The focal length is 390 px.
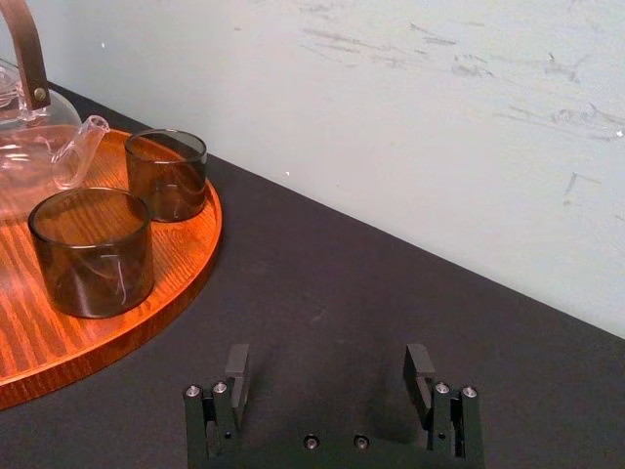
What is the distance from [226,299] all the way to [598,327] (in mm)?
330

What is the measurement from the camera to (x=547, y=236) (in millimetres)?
339

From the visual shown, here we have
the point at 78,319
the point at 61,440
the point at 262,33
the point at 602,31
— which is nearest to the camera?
the point at 61,440

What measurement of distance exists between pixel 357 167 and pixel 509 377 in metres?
0.23

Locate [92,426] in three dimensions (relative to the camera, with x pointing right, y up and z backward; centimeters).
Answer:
(-11.4, -9.5, -19.5)

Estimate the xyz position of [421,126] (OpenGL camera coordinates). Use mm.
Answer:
(98, 104, -350)

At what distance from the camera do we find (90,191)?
0.832 feet

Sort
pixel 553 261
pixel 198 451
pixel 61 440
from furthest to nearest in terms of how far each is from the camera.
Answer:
pixel 553 261 → pixel 61 440 → pixel 198 451

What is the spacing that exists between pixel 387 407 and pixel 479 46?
27.9cm

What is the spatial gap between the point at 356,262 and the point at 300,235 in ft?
0.20

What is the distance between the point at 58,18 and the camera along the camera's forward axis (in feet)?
1.67

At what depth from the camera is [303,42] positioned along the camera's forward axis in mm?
366

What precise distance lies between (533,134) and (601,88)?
0.167 ft

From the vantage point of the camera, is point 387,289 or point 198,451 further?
point 387,289

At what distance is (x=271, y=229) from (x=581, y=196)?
0.27 m

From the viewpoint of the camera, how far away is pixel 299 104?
0.40 meters

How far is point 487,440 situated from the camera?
233 mm

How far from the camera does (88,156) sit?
0.30m

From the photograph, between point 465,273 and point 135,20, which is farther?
point 135,20

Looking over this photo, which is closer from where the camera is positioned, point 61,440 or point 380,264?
point 61,440

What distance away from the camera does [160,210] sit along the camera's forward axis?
0.33 m

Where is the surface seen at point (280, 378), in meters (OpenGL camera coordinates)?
(-0.021, -0.086, -0.240)

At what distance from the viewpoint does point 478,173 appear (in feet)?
1.13
